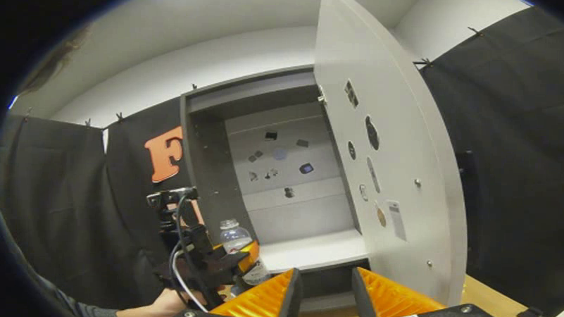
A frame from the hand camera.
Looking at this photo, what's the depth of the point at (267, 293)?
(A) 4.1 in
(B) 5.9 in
(A) 4.1 in
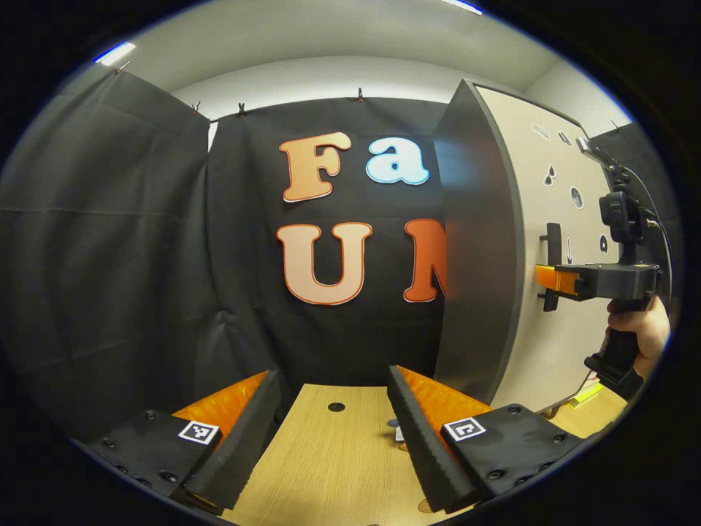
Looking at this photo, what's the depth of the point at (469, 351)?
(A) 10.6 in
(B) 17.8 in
(B) 17.8 in
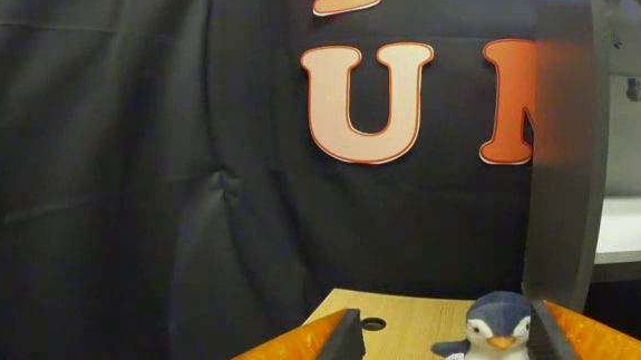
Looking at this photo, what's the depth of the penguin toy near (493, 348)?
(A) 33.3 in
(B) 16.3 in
(B) 16.3 in
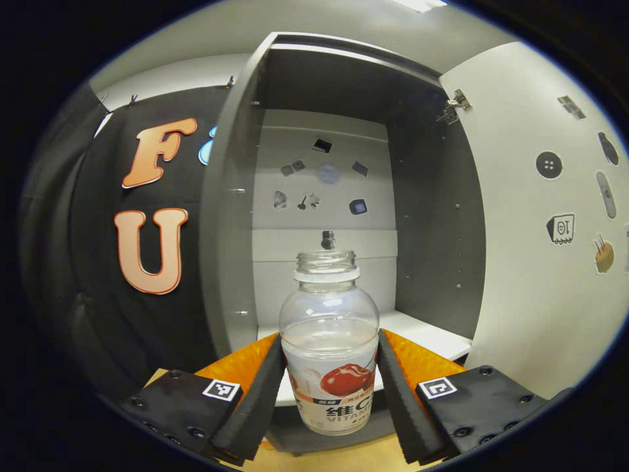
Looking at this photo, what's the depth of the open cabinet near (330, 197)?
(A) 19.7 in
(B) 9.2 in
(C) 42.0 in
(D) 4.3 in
(A) 19.7 in
